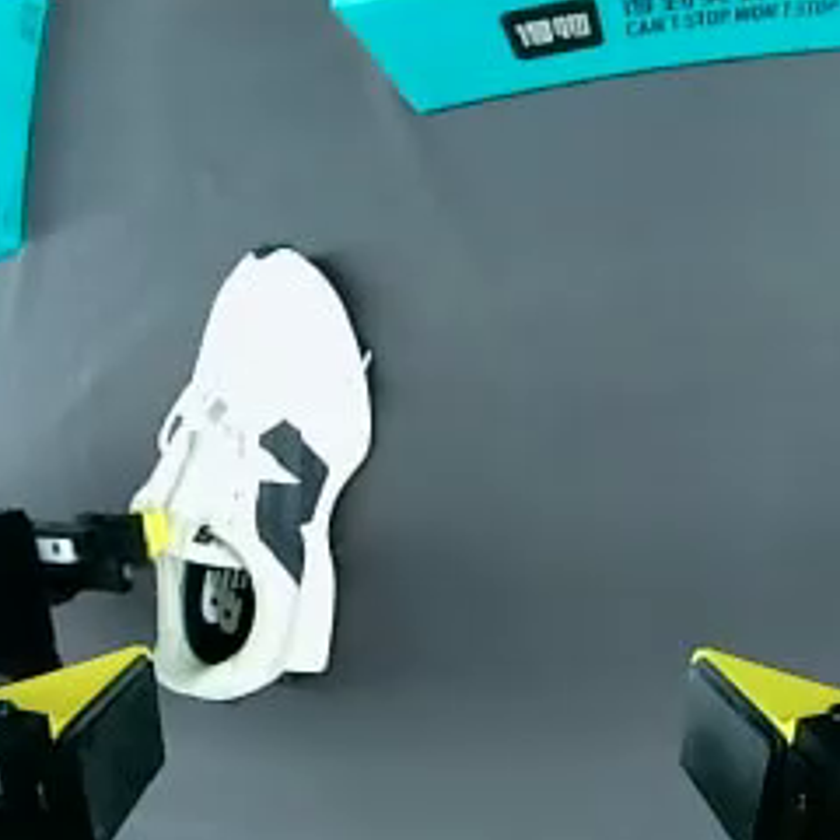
Question: Determine whether the shoe is narrower than 9 centimeters. Yes or no?
Answer: No

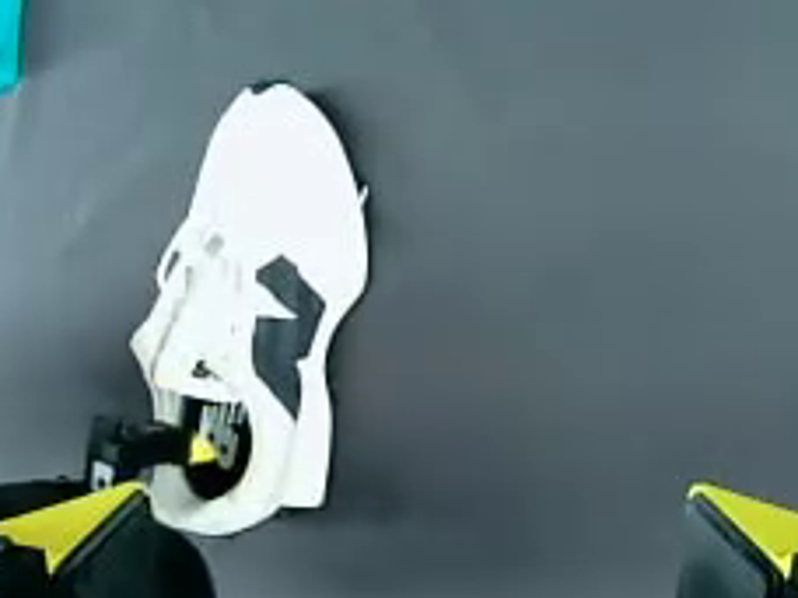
Question: Determine whether the white shoe is narrower than 26 centimeters. Yes or no?
Answer: Yes

